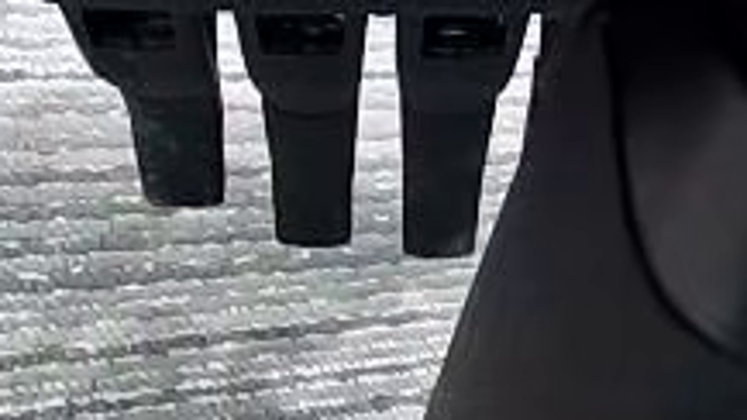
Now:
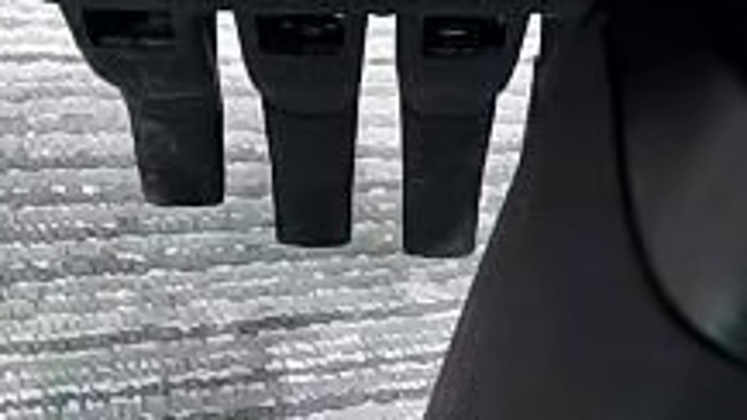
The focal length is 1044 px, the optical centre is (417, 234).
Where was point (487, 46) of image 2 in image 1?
on the gripper
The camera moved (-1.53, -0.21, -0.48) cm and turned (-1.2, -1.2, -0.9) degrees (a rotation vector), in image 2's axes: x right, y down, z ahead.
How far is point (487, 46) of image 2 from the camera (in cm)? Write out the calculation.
Match in image 1: it moves with the camera, so can't triangulate
Depth by eye ≈ 12.0 cm
